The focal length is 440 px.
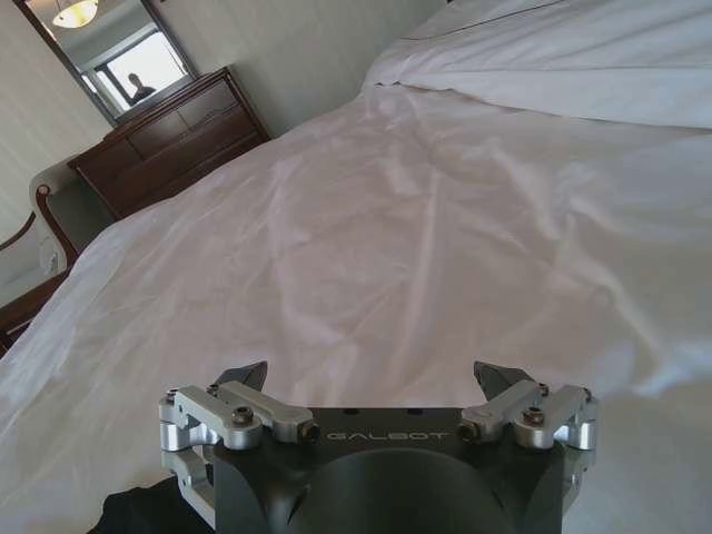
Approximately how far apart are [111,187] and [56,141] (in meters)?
0.686

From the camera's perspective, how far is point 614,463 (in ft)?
0.676

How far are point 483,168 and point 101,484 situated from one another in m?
0.519

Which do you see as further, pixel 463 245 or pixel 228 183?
pixel 228 183

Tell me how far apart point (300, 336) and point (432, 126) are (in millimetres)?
457

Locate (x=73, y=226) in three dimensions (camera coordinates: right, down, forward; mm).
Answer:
(-1713, -274, 2678)

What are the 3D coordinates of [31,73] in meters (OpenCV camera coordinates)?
(-2.049, -1.264, 2.777)

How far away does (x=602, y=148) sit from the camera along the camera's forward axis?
0.424m

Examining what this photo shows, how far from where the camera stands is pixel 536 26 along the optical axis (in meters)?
0.600

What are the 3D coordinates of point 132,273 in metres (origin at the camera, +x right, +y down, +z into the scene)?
(-0.429, 0.005, 0.854)

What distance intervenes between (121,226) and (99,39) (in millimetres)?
2134

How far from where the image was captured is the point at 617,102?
0.447 meters

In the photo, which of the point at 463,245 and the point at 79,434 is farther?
the point at 79,434

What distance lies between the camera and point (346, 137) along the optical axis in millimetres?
881

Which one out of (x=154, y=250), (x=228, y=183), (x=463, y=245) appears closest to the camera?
(x=463, y=245)

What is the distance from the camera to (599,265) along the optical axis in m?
0.316

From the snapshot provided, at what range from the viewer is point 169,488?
347 millimetres

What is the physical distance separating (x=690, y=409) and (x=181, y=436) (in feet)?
0.757

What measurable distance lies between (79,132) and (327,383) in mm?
3360

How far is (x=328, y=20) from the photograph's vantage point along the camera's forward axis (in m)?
2.937

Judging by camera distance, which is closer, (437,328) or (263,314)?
(437,328)

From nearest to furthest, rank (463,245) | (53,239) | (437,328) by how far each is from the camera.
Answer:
(437,328) < (463,245) < (53,239)

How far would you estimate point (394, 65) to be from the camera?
1108mm
